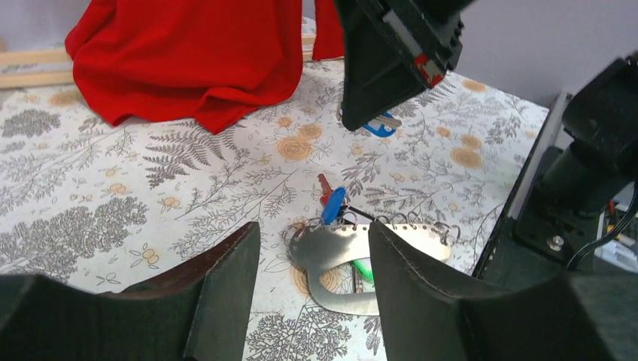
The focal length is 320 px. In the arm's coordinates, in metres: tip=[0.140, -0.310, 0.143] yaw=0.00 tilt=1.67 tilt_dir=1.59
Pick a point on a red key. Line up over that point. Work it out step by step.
Red key: at (326, 188)
Spot straight below the gripper: (295, 336)
Offset right in the image ≈ 0.025 m
Offset up in the image ≈ 0.158 m
Image right, in the arm's axes = (cos(yaw), sin(yaw)) = (cos(0.00), sin(0.00)) = (1.000, 0.000)
Image up, in the arm's axes = (-sin(yaw), cos(yaw)) = (0.000, 1.000)
Move = offset right × image right + offset up × image up = 0.025 × (1.000, 0.000) + 0.158 × (0.000, 1.000) = (0.025, 0.158) m
Target = tip + move = (0.140, -0.310) + (0.025, 0.158) = (0.165, -0.152) m
Distance to move = √(0.025² + 0.158²) = 0.160 m
Already lined up (within 0.02 m)? 0.160 ≥ 0.02, so no
